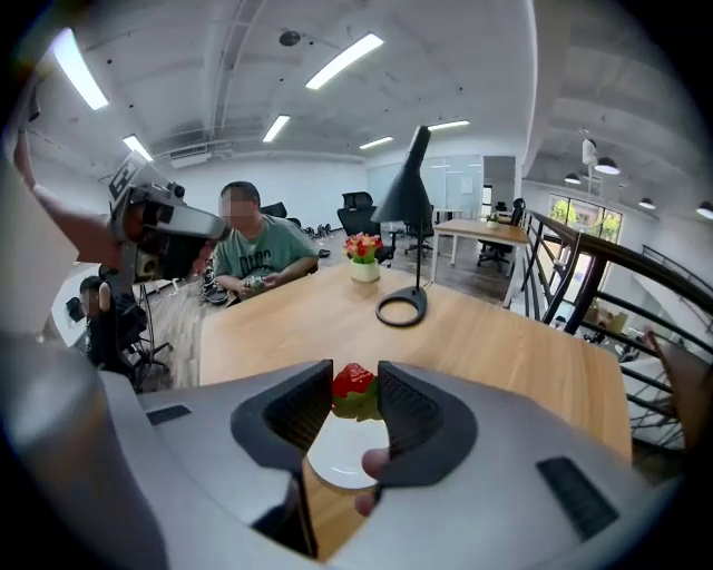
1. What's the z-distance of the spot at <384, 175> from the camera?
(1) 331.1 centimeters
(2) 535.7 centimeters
2
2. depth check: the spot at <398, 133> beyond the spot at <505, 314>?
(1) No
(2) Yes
2
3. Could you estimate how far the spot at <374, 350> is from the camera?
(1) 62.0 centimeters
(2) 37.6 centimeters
2
